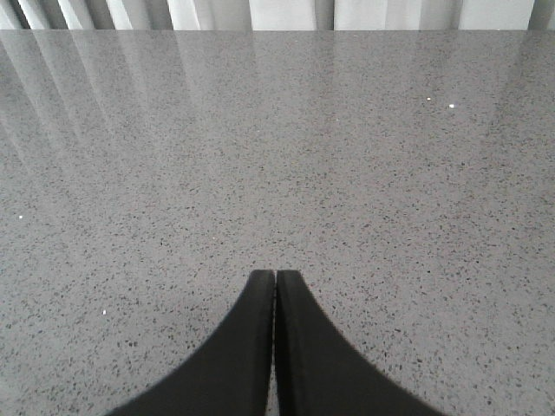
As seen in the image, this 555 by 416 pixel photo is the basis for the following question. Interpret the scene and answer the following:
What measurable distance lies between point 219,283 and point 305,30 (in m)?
0.487

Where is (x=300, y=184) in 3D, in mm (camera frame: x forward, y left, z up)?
(417, -25, 13)

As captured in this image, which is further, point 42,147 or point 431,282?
point 42,147

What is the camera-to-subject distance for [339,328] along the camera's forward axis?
0.992ft

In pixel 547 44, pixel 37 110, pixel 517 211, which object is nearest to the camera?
pixel 517 211

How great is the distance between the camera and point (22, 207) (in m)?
0.418

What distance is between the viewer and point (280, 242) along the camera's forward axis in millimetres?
365

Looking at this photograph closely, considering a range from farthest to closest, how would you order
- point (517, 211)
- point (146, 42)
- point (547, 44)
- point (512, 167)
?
point (146, 42) → point (547, 44) → point (512, 167) → point (517, 211)

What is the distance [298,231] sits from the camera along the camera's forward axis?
1.221ft

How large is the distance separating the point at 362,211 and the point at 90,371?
0.247 meters

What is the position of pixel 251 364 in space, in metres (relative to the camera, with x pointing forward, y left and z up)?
(0.070, 0.004, -0.027)

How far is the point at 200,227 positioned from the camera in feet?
1.258

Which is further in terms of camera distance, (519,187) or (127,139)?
(127,139)

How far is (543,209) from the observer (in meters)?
0.376

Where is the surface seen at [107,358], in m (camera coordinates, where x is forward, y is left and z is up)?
(0.297, 0.115, -0.111)

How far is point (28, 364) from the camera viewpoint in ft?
0.975

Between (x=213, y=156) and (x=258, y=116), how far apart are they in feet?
0.288

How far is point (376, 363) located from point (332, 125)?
28.2 cm

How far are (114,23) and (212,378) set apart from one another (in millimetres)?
782

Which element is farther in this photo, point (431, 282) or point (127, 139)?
point (127, 139)

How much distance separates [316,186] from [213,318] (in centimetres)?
16.4

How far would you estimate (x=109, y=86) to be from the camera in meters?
0.580

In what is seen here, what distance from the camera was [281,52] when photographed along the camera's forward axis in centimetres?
63.1
